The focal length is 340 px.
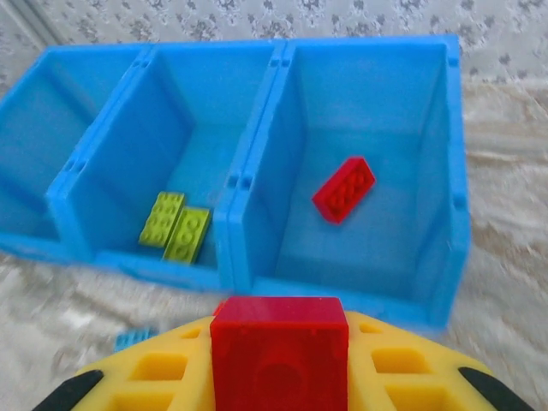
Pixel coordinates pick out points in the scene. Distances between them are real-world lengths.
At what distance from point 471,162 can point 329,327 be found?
349 millimetres

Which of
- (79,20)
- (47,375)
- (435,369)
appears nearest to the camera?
(435,369)

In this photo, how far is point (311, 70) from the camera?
0.334 meters

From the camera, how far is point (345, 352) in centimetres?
6.8

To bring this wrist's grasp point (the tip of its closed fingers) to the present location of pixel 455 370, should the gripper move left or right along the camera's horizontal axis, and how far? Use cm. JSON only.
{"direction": "right", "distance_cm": 3.2}

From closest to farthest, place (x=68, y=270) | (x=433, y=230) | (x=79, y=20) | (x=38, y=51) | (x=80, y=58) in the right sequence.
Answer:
(x=433, y=230)
(x=68, y=270)
(x=80, y=58)
(x=79, y=20)
(x=38, y=51)

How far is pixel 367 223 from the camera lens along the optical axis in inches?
12.89

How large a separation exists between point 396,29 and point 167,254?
0.375 m

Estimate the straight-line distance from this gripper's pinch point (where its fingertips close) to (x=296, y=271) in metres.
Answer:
0.225

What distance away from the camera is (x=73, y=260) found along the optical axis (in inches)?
12.10

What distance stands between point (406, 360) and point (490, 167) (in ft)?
1.125

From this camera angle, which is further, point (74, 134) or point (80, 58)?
point (74, 134)

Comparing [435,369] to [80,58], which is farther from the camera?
[80,58]

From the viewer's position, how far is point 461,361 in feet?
0.212

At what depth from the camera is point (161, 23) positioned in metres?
0.508

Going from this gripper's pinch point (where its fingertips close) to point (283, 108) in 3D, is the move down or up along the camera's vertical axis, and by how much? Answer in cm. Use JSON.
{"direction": "up", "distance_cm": 12.2}

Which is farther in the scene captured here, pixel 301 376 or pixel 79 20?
pixel 79 20

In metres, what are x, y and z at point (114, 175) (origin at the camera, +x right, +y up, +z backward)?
(-0.153, 0.029, -0.316)

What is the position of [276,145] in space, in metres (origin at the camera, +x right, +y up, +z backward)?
(0.001, 0.052, -0.285)

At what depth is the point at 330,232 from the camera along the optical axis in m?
0.330

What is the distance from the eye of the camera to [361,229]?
32.5 cm

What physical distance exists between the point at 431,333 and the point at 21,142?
0.464 metres

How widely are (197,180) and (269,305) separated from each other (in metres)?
0.337

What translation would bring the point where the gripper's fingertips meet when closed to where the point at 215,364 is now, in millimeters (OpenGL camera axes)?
(-13, 3, 26)

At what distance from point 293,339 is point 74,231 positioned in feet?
0.921

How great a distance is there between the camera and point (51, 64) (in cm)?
40.0

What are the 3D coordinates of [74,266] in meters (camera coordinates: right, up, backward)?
(-0.223, -0.068, -0.368)
